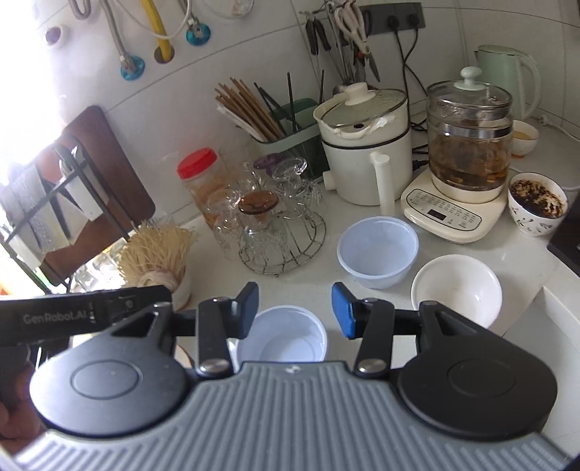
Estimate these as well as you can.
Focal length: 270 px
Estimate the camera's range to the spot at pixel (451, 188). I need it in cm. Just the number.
39.6

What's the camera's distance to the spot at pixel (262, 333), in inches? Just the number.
14.3

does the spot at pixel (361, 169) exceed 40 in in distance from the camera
no

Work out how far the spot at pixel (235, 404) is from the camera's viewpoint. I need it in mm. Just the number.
43

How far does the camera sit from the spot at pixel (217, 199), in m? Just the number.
0.429

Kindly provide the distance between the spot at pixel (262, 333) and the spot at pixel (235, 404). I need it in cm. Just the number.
34.7

